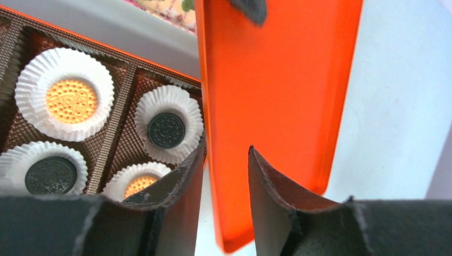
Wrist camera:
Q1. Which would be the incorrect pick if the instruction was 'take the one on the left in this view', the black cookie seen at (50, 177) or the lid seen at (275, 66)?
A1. The lid.

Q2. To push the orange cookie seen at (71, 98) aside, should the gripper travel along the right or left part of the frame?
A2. Left.

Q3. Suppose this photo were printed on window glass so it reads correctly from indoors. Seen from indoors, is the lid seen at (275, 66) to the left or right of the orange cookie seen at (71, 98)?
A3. Right.

